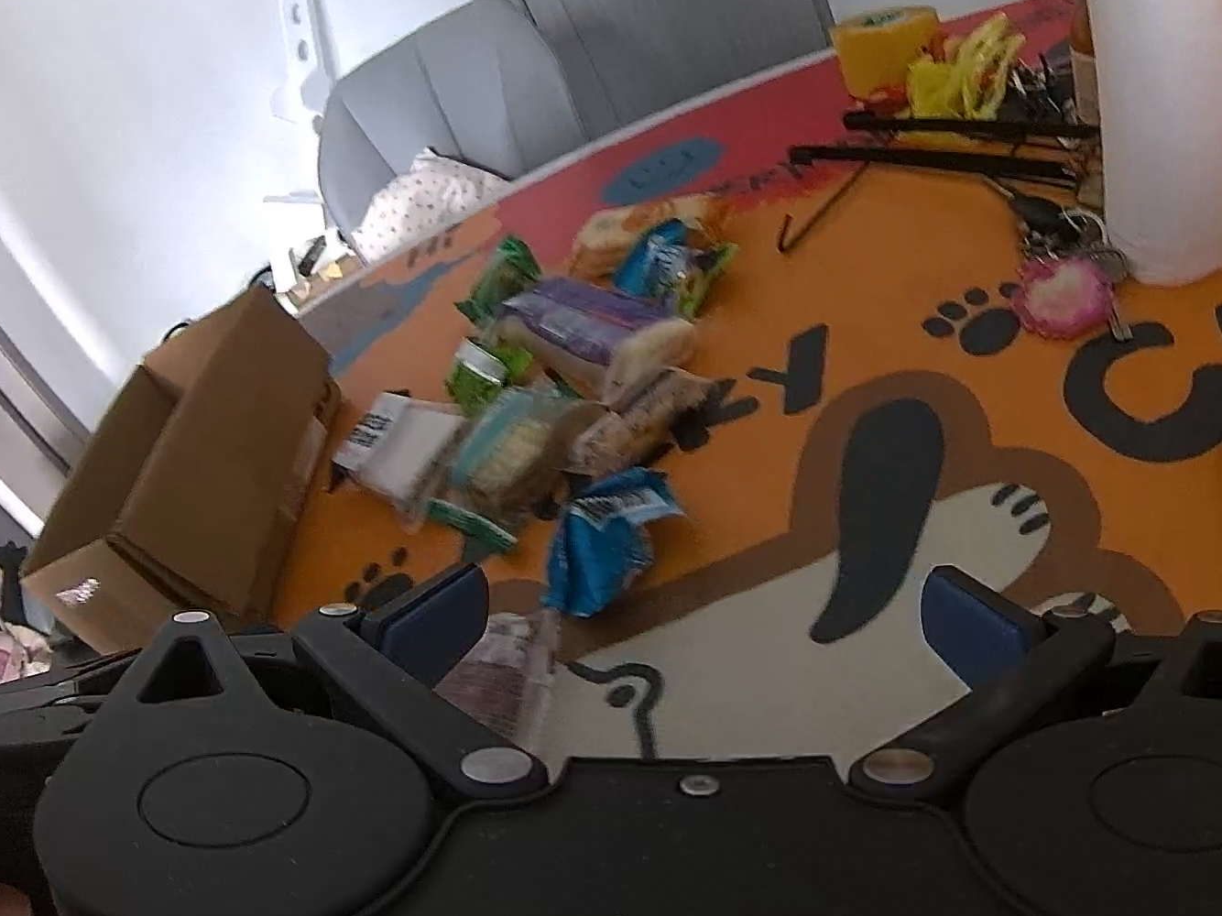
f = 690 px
- In the picture, is moving to the yellow tape roll from the centre a move towards or away from the right edge?
- Towards.
- With a horizontal ruler's zero at the left edge of the photo, which has the larger reading, the blue packet at (600, 550) or the yellow tape roll?
- The yellow tape roll.
- Suppose someone insists the blue packet at (600, 550) is not farther from the camera than the yellow tape roll. Are they right or wrong?
- Right.
- Assuming the blue packet at (600, 550) and the yellow tape roll were identical in real size, which would cover more pixels, the blue packet at (600, 550) or the yellow tape roll?
- The blue packet.
- If the gripper ignored the item closer to the image's top edge, which of the green packet at (508, 273) or the yellow tape roll would it pick?
- The green packet.
